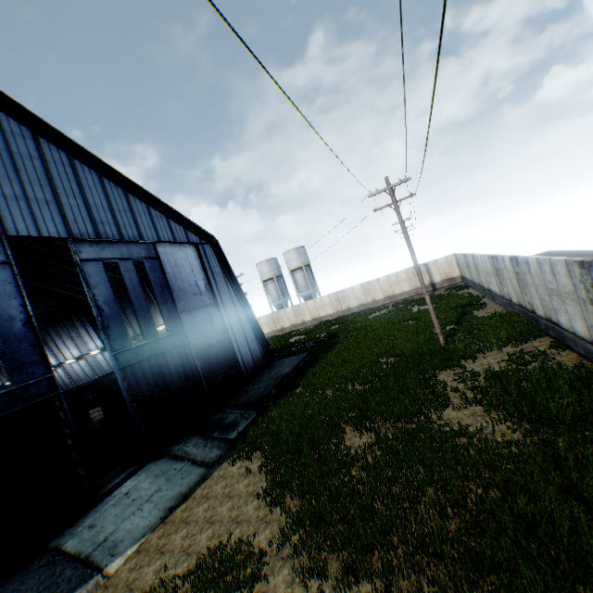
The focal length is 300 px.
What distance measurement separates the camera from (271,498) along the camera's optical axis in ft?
28.8

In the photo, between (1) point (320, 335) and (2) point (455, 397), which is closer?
(2) point (455, 397)

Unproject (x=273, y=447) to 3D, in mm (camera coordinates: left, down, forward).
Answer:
(911, 6042, 11898)

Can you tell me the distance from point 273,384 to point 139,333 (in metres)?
17.2

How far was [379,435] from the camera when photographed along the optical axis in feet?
33.1

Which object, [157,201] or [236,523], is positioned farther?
[157,201]

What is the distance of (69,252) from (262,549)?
23944mm

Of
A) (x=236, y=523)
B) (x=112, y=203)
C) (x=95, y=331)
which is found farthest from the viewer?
(x=95, y=331)

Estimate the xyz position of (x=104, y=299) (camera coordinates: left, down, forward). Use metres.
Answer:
(8.88, 0.15, 13.70)

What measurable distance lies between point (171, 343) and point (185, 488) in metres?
7.48

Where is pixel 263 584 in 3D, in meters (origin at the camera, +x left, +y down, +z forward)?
(0.70, 6.16, 6.35)

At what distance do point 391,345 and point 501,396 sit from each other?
981 cm

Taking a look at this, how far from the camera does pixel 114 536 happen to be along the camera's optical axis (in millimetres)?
9305

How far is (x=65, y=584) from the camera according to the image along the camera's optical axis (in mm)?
7984

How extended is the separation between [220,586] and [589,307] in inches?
491

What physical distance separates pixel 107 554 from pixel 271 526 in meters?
5.20

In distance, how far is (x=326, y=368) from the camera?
19125 millimetres

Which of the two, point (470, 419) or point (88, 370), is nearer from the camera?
point (470, 419)

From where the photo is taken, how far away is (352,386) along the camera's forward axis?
49.3 feet

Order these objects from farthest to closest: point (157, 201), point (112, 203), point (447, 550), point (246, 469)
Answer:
point (157, 201) > point (112, 203) > point (246, 469) > point (447, 550)

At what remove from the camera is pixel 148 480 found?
38.2ft

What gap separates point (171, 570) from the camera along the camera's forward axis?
7.59m

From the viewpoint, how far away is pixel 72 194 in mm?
14062
